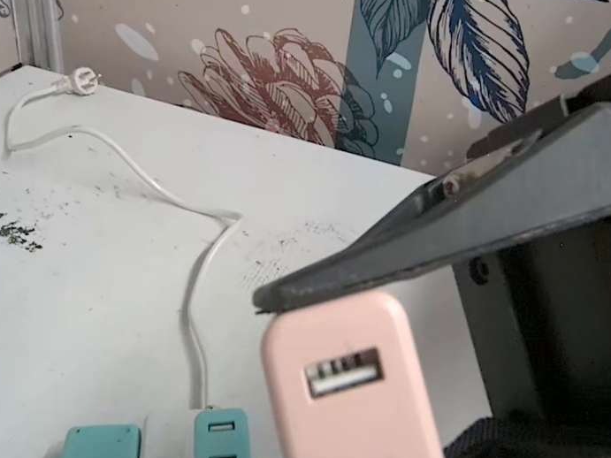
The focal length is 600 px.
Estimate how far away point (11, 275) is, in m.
0.459
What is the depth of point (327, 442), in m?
0.095
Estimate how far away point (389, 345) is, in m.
0.098
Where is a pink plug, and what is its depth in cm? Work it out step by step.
Pixel: (359, 442)
Endpoints: (285, 456), (433, 418)
Apparent span = √((433 − 285)² + (456 − 418)²) = 153 px
True span ≈ 2.4 cm
Depth = focal length × true span ÷ apparent span = 600 × 2.4 ÷ 153 = 9.4 cm
